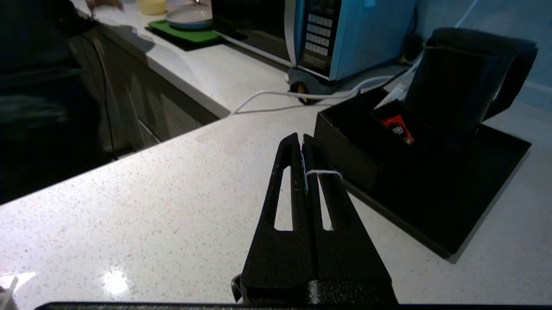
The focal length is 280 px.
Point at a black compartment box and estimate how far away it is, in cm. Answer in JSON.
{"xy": [430, 186], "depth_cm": 42.5}
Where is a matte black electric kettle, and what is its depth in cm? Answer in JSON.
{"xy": [476, 63], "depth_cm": 38.2}
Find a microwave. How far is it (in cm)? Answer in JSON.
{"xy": [330, 37], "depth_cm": 58.6}
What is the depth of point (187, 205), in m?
0.383
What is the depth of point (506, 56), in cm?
38.1
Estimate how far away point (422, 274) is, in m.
0.322
